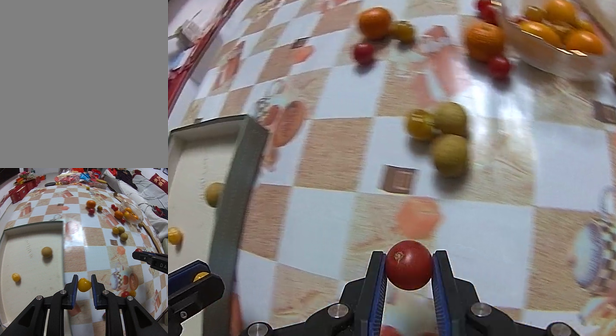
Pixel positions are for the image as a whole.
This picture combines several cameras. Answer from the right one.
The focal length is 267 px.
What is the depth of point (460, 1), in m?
0.24
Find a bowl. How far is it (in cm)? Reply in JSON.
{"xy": [566, 28], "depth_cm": 16.4}
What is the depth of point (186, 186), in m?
0.26
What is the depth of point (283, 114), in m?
0.25
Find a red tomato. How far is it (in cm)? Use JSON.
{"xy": [408, 266], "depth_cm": 10.8}
